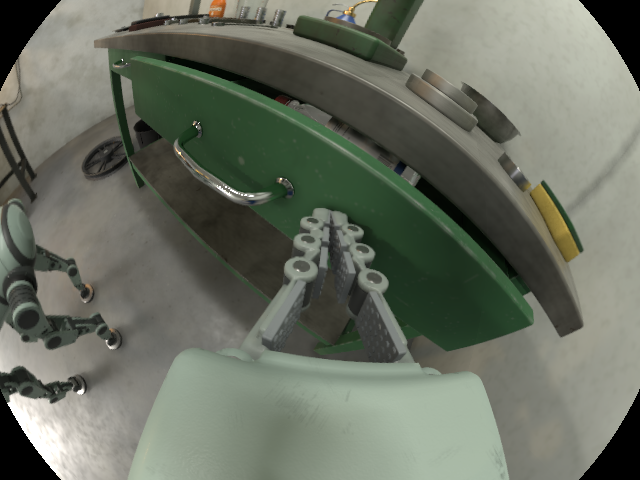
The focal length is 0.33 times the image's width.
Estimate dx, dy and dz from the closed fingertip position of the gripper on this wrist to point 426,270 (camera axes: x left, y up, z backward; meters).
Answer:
(-0.074, -0.027, 0.001)

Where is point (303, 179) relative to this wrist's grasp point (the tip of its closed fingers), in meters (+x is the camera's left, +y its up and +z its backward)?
(0.021, 0.042, -0.008)

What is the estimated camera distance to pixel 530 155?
1.397 feet

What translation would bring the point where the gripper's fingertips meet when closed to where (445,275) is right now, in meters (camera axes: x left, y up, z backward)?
(-0.087, -0.031, 0.008)

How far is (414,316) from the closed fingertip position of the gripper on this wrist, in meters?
0.127

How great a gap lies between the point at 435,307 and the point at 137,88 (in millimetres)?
514

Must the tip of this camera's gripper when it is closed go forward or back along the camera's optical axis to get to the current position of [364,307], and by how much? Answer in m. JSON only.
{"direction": "back", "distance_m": 0.061}

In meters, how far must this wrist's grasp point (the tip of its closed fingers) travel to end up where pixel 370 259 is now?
0.045

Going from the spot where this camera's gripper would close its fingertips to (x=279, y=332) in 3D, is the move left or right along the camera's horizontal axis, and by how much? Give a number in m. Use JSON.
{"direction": "left", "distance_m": 0.022}

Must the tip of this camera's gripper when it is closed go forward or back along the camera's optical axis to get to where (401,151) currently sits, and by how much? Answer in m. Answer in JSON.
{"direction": "back", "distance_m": 0.021}

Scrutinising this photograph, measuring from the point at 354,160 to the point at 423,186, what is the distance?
12.15 inches

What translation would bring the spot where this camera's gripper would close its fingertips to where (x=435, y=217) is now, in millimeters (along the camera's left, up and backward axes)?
(-65, 10, 28)

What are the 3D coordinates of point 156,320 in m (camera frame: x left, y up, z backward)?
(0.688, -0.339, -0.664)

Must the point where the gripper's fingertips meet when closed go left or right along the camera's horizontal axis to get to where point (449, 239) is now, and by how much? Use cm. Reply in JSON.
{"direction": "right", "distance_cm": 7.7}

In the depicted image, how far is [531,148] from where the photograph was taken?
1.346ft

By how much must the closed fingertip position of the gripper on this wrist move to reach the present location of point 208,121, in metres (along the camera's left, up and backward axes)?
(0.118, 0.113, -0.018)

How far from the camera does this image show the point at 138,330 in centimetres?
60.6

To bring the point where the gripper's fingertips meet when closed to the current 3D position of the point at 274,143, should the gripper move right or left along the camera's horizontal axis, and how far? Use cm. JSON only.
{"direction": "left", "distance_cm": 4.3}

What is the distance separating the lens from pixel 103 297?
0.588 metres

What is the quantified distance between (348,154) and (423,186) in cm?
31.0
